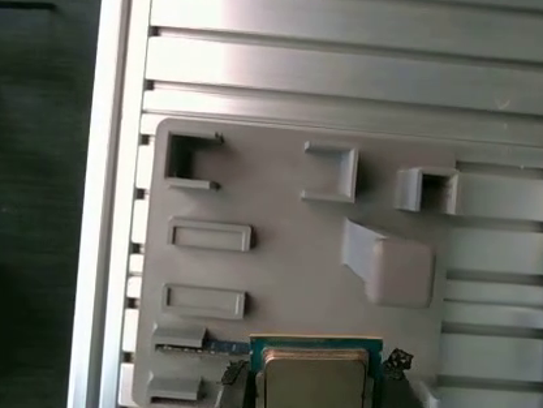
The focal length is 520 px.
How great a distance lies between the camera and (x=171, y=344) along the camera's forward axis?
0.356m

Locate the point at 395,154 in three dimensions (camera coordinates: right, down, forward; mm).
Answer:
(90, -36, 373)

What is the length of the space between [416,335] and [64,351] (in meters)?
1.079

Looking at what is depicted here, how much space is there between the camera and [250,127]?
372 mm

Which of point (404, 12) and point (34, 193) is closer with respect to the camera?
point (404, 12)

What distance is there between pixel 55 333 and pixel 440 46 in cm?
115.5

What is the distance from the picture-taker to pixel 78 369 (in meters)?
0.386

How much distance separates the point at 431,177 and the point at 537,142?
99 millimetres

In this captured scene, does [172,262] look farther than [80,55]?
No

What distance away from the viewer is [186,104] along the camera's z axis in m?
0.378

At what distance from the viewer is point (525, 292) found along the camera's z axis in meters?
0.383

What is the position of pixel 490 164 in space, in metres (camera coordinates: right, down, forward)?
(0.163, -0.029, 0.379)

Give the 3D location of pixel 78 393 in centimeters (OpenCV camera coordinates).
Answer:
(-14.1, 13.8, 38.6)

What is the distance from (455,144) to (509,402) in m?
0.197

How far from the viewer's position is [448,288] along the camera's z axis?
0.382m

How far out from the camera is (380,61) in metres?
0.376

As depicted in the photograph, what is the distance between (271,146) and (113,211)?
127 millimetres

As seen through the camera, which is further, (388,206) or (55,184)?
(55,184)

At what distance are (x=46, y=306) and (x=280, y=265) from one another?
1.039 m

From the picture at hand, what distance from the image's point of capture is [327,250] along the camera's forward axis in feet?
1.228

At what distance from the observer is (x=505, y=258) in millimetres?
382
